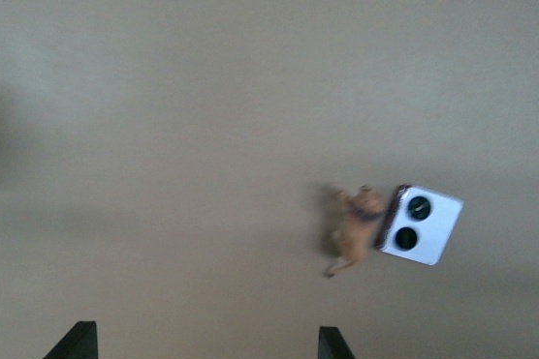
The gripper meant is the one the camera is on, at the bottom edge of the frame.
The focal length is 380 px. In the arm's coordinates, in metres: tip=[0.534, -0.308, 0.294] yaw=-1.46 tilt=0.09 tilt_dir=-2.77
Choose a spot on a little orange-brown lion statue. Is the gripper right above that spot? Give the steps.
Little orange-brown lion statue: pixel (361, 211)
Going straight down, the gripper lands at: (217, 214)
Error right in the picture ~ 0.153 m
Error up in the picture ~ 0.011 m
Picture right, in the arm's axes = (cos(yaw), sin(yaw)) = (cos(-1.46), sin(-1.46)) = (0.111, -0.994)
Picture up, in the arm's axes = (-sin(yaw), cos(yaw)) = (0.994, 0.111)
Move = error right * picture right + error up * picture up = 0.153 * (0.111, -0.994) + 0.011 * (0.994, 0.111) = (0.028, -0.151) m
Goal = tip + move = (0.534, -0.308) + (0.028, -0.151) = (0.562, -0.459) m
Length of the move = sqrt(0.028**2 + (-0.151)**2) = 0.154 m
Lined up (within 0.02 m)? 0.154 >= 0.02, so no
